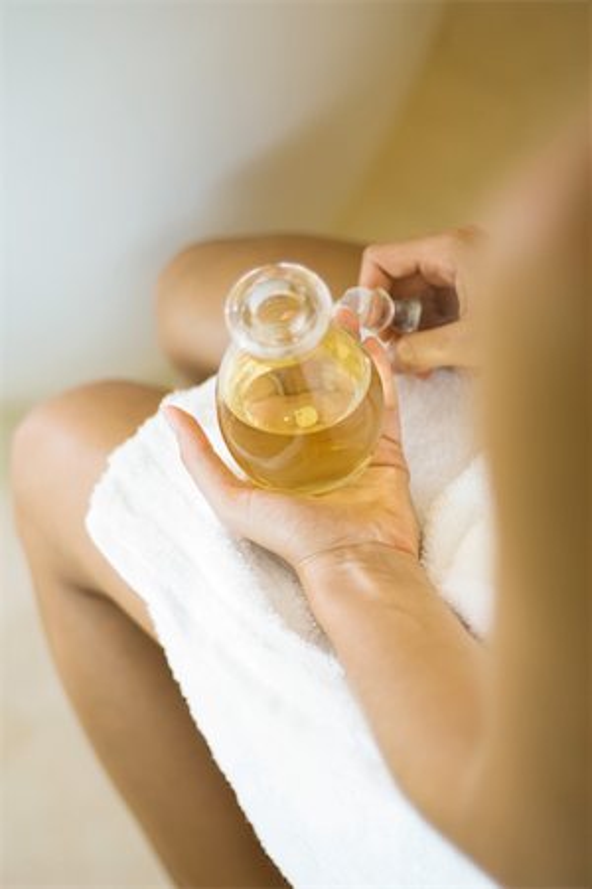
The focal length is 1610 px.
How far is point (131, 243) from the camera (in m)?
1.155
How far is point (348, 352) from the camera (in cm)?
79.0
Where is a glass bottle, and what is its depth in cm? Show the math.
Location: (298, 380)
Edges: (291, 263), (306, 490)
Size in the image = √((306 - 291)² + (490 - 263)²) = 227 px
Actual size ≈ 11.0 cm
Distance = focal length · actual size / size in the image = 1610 · 11.0 / 227 = 78.0 cm
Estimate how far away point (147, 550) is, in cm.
83.4
